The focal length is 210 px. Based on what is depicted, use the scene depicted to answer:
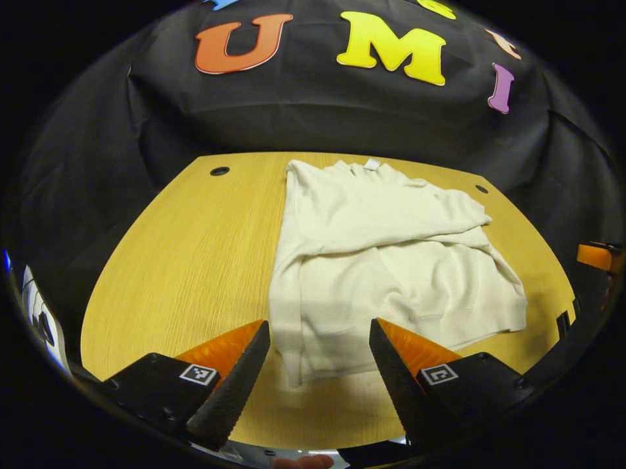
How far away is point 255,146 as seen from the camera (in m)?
0.58

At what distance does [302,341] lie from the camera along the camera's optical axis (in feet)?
0.59

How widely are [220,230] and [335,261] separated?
0.19 metres

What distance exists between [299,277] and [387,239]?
13.7 centimetres

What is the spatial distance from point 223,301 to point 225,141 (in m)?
0.57

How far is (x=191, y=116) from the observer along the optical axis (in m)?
0.47

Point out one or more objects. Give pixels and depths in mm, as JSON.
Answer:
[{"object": "wooden table", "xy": [188, 260], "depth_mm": 262}, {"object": "cream white garment", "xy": [385, 260], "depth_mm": 263}]

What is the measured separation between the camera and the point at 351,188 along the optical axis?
392mm

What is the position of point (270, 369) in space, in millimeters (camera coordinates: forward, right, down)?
(163, -45, 151)

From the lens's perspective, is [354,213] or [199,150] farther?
[199,150]

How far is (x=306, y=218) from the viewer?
1.009ft

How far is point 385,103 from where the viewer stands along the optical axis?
18.57 inches

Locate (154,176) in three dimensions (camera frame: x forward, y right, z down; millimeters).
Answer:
(581, -591, -245)

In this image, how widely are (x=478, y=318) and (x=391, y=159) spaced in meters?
0.57

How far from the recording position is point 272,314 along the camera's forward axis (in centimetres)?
19.6

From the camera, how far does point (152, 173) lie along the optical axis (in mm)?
569

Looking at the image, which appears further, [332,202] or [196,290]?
[332,202]

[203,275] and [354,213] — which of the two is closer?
[203,275]
